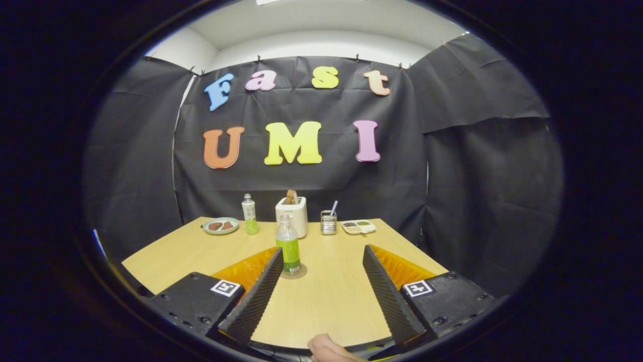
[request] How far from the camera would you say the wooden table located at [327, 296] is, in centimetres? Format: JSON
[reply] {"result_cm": 31.5}
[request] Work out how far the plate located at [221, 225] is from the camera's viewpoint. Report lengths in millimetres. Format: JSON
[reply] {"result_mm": 723}
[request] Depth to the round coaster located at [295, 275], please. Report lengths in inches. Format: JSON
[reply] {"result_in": 15.9}
